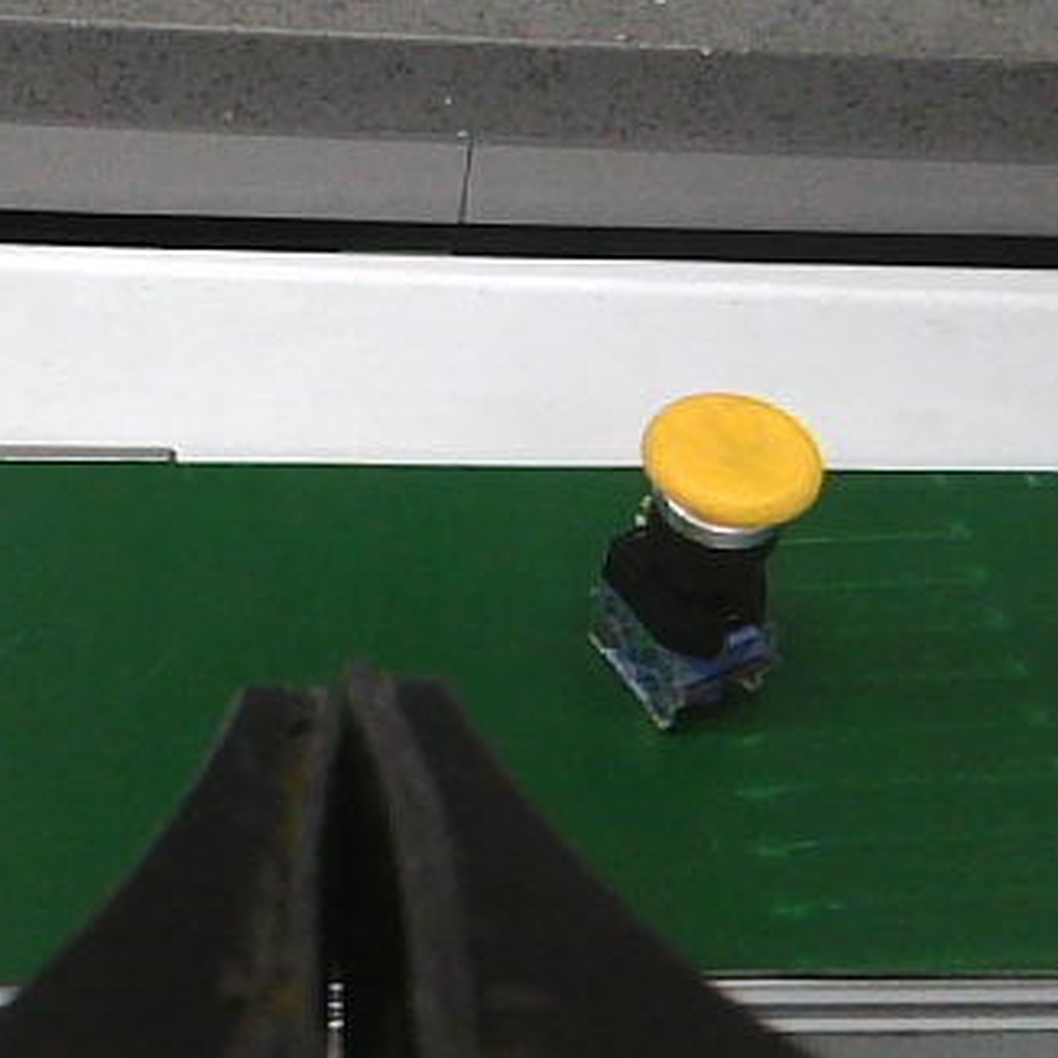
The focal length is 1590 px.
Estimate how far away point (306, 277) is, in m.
0.604
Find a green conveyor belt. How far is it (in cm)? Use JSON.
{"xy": [1053, 735], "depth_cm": 38.3}
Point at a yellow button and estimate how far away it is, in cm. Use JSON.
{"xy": [728, 459], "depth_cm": 34.2}
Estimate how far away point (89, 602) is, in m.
0.398
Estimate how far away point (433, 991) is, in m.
0.078
